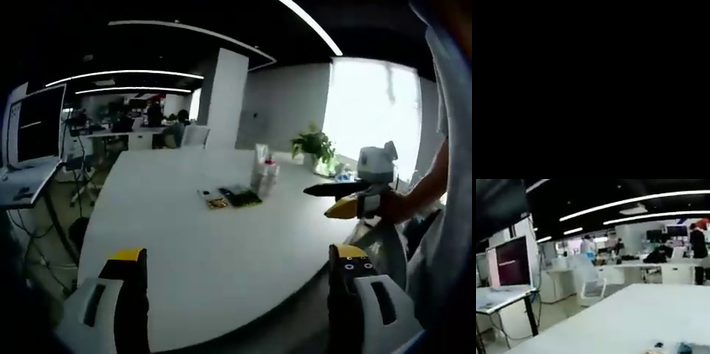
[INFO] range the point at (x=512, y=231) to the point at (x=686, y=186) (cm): 477
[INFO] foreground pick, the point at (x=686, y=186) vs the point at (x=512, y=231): point at (x=512, y=231)
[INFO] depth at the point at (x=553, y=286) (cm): 365
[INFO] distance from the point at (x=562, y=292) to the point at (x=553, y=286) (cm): 26
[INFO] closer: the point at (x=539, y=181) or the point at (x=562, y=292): point at (x=539, y=181)
